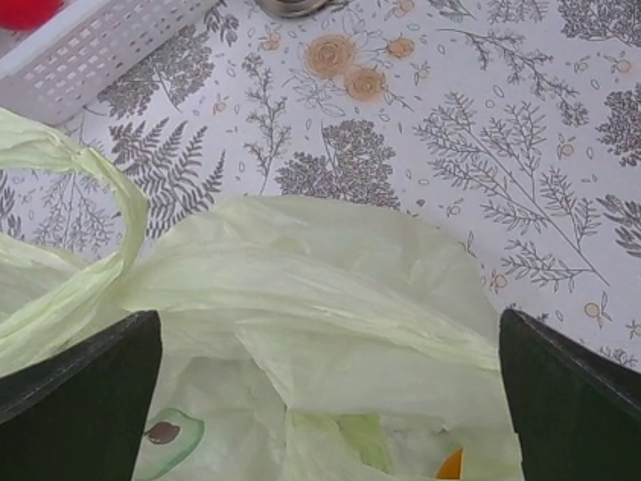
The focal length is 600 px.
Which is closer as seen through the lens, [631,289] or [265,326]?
[265,326]

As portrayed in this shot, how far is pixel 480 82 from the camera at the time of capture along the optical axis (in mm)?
422

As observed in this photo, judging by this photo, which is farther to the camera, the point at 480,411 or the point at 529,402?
the point at 480,411

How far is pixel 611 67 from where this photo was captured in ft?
1.311

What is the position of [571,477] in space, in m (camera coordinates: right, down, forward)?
(0.044, 0.041, 0.102)

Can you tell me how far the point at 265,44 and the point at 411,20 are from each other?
11.8 centimetres

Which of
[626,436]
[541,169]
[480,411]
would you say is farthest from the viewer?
[541,169]

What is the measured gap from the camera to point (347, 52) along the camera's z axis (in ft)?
1.511

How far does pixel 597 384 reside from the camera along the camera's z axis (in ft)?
0.308

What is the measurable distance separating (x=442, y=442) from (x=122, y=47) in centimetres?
37.6

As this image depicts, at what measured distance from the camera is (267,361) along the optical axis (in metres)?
0.204

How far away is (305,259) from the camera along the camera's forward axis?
0.688 feet

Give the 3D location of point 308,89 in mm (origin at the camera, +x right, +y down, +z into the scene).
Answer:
(-9, -116, 459)

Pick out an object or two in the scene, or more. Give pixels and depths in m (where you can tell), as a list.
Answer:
- pale green plastic bag (305, 279): 0.202 m
- orange (451, 466)

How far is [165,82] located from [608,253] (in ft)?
1.188

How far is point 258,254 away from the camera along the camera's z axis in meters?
0.214

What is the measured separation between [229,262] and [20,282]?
0.307ft

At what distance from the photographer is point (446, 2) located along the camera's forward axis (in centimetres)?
45.2
